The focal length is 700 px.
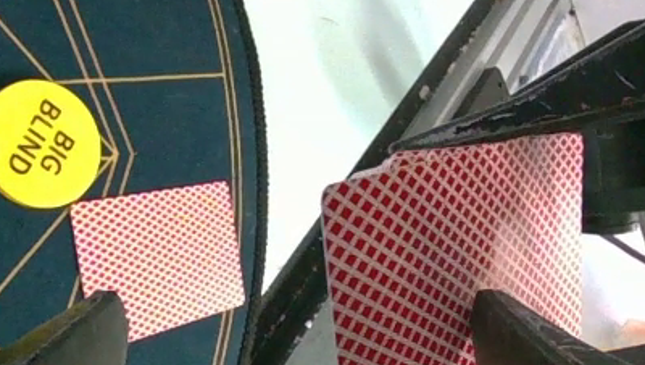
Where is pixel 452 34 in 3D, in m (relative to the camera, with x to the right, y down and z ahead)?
(0.101, -0.114, 0.550)

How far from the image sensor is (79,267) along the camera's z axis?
0.926 feet

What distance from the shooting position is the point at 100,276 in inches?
11.38

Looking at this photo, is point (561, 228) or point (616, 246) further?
point (616, 246)

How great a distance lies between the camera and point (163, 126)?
1.056ft

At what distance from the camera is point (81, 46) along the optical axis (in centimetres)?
29.4

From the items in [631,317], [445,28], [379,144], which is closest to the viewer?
[379,144]

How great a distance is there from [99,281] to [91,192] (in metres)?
0.038

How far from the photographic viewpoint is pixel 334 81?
43.0 centimetres

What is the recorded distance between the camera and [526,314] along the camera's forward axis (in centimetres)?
12.3

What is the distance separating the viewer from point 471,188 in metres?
0.149

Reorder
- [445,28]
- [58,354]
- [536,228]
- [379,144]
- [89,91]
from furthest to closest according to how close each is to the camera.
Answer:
[445,28]
[379,144]
[89,91]
[536,228]
[58,354]

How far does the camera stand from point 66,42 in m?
0.288

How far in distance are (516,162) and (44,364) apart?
11.5 cm

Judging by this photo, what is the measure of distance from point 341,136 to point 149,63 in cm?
14.7

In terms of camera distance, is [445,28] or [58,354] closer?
[58,354]

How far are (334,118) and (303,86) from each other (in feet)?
0.103

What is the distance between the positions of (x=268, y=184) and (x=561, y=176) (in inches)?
8.00

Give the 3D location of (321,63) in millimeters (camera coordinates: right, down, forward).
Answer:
(-1, -71, 422)

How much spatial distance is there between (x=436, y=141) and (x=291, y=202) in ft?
0.741

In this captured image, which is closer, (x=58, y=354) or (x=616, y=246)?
(x=58, y=354)

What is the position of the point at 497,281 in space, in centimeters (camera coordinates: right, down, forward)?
(4.0, 2.3, 15.8)

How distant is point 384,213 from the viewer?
123mm
